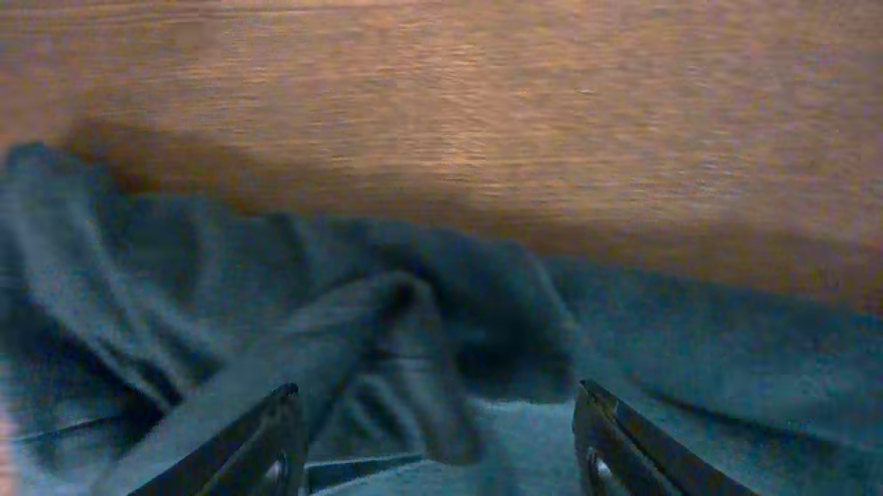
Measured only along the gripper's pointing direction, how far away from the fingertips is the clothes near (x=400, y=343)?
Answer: 21 millimeters
